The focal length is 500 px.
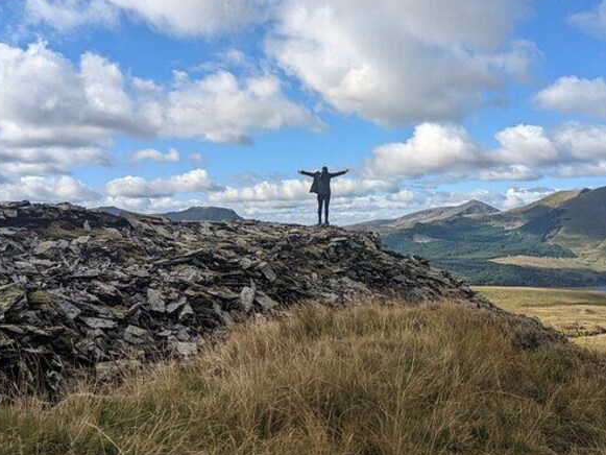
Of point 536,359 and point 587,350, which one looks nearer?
point 536,359

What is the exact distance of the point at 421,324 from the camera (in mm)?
10124

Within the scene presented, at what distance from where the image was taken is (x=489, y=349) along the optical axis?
868cm

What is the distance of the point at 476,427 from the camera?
590 centimetres

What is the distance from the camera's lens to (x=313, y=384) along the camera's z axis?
20.4 feet

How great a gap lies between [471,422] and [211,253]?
46.2 feet

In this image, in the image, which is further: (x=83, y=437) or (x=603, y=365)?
(x=603, y=365)

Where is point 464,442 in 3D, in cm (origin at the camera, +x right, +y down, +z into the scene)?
(177, 235, 552)

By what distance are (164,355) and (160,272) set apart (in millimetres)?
5597

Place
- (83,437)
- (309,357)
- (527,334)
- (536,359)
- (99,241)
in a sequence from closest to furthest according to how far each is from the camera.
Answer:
1. (83,437)
2. (309,357)
3. (536,359)
4. (527,334)
5. (99,241)

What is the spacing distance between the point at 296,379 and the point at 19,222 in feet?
67.5

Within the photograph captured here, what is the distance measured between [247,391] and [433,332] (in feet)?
13.8

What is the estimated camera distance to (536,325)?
15113mm

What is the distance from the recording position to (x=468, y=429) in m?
5.79

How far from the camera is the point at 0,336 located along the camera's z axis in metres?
9.86

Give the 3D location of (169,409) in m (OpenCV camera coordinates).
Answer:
(-1.49, 2.04, 5.85)

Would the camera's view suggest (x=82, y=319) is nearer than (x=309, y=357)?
No

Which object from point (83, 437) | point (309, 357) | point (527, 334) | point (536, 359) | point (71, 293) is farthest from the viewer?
point (71, 293)

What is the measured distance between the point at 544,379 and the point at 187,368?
605 cm

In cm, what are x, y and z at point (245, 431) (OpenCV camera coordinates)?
(-57, 206, 523)

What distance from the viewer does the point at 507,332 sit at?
35.8 feet

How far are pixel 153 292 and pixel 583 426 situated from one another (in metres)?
11.0

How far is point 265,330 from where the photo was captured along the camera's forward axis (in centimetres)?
966
